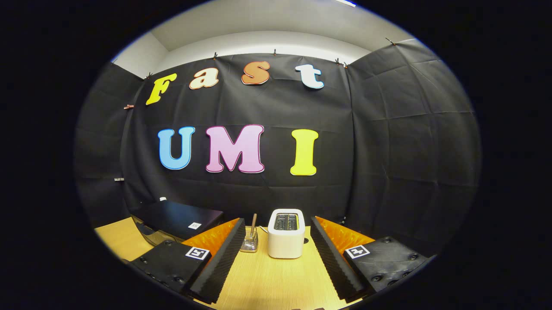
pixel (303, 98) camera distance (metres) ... 0.852
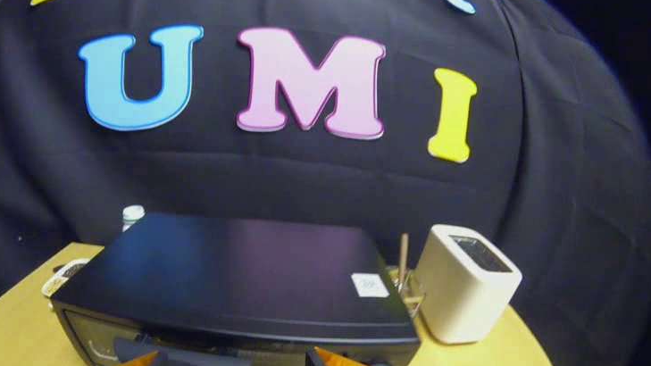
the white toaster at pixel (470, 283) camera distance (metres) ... 0.379
